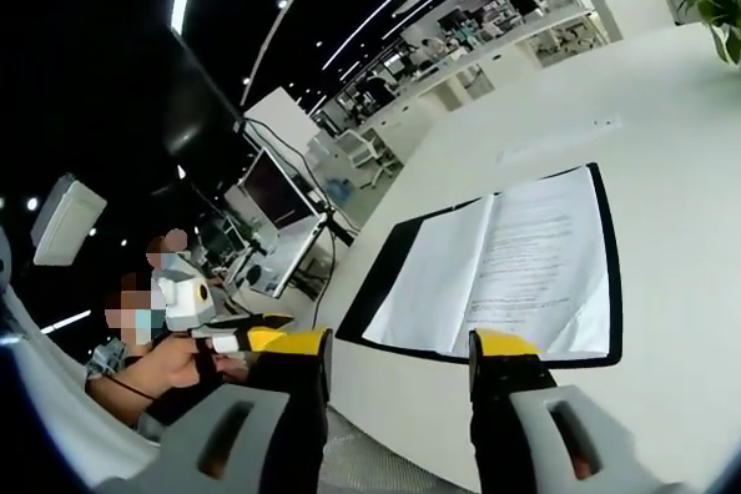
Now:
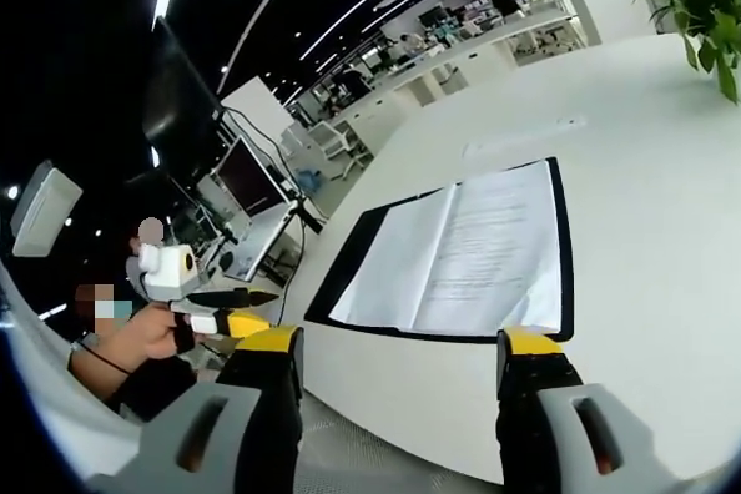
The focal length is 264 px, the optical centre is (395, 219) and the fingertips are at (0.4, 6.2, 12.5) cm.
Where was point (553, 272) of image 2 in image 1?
[601, 291]
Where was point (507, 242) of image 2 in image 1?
[551, 258]
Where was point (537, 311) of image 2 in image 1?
[586, 335]
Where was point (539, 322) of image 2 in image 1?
[588, 346]
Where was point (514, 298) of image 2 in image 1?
[562, 321]
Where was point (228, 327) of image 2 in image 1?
[249, 343]
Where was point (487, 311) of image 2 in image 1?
[533, 335]
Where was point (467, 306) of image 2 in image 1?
[511, 329]
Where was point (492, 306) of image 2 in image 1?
[538, 329]
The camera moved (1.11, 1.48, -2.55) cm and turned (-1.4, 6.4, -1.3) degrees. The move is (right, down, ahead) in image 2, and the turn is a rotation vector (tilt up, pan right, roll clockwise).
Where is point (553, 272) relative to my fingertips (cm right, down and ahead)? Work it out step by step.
In image 1: (601, 291)
Lens distortion: too large to triangulate
Depth ≈ 25.2 cm
Right of the camera ≈ 17.6 cm
Down from the camera ≈ 5.9 cm
From the fingertips = (right, down, depth) − fingertips = (17.6, 5.9, 25.2) − (0.4, 6.2, 12.5) = (17.2, -0.3, 12.7) cm
Would the fingertips close on that exact spot? no
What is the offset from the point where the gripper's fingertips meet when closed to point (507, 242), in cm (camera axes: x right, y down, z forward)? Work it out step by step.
In image 1: (551, 258)
Lens distortion: too large to triangulate
Depth ≈ 32.9 cm
Right of the camera ≈ 14.9 cm
Down from the camera ≈ 3.1 cm
From the fingertips = (right, down, depth) − fingertips = (14.9, 3.1, 32.9) − (0.4, 6.2, 12.5) = (14.5, -3.1, 20.4) cm
Would the fingertips close on that exact spot? no
